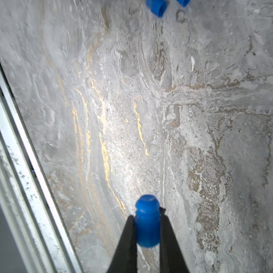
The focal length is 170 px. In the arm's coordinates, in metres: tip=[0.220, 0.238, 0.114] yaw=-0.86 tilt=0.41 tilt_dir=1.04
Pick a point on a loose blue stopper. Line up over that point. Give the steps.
Loose blue stopper: at (147, 224)
Where the gripper would land: (153, 226)
Offset right in the picture: about -0.003 m
Offset up in the picture: about 0.008 m
Picture right, in the arm's axes = (cos(yaw), sin(yaw)) = (cos(-0.86), sin(-0.86)) = (0.652, -0.758)
Picture up, in the arm's axes = (-sin(yaw), cos(yaw)) = (0.758, 0.652)
Move = offset right * picture right + offset up * picture up = -0.003 * (0.652, -0.758) + 0.008 * (0.758, 0.652) = (0.004, 0.007) m
Target = tip + move = (0.220, 0.238) + (0.004, 0.007) = (0.224, 0.245) m
Distance to move = sqrt(0.004^2 + 0.007^2) = 0.008 m
Lined up to begin with (within 0.02 m)? 0.008 < 0.02, so yes
